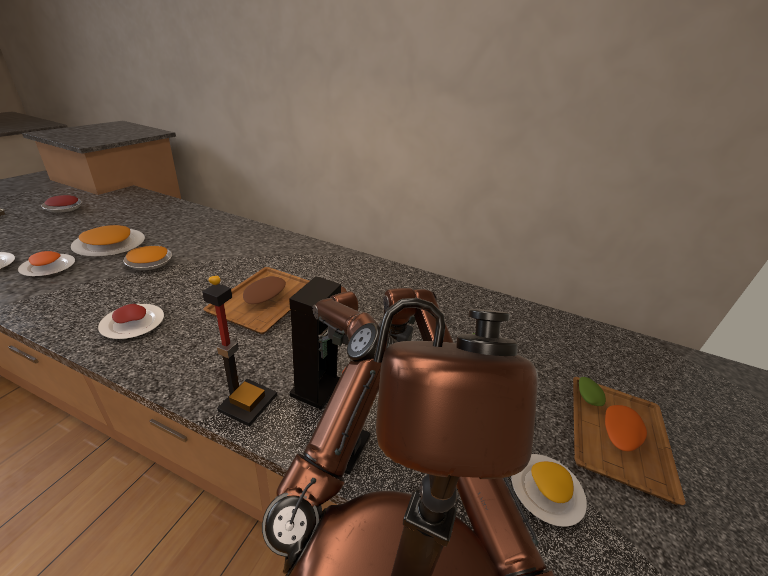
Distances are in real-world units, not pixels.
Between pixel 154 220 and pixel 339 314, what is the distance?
2.754m

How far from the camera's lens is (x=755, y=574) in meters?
1.279

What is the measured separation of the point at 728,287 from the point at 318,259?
3030 millimetres

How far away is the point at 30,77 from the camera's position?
15.033 feet

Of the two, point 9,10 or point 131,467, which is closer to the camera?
point 131,467

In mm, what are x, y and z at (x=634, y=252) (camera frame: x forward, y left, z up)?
(2875, -1932, 274)

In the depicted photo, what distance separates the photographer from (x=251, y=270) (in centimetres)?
257.0

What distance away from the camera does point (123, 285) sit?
228.6cm

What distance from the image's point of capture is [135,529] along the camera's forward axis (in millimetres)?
2009

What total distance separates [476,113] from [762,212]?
2015 mm

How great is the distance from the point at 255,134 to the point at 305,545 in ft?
12.480

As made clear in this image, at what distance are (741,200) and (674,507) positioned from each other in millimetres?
2157

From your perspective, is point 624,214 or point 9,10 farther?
point 9,10

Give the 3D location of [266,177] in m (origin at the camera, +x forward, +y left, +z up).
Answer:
(3.903, 1.231, 1.157)

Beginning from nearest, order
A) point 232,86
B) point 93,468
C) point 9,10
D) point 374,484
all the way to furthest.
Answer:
point 374,484 < point 93,468 < point 232,86 < point 9,10

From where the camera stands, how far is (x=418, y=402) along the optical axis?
0.315 meters

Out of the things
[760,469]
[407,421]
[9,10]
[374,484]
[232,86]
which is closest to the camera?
[407,421]

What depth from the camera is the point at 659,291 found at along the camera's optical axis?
2937mm

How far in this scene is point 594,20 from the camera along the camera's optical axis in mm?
2337

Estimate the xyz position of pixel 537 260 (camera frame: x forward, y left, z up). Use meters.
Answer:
(3.200, -1.318, 0.236)

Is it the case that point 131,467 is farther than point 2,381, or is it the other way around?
point 2,381

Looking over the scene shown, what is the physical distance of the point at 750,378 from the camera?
7.006 ft

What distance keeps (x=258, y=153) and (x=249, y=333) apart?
245.4 centimetres
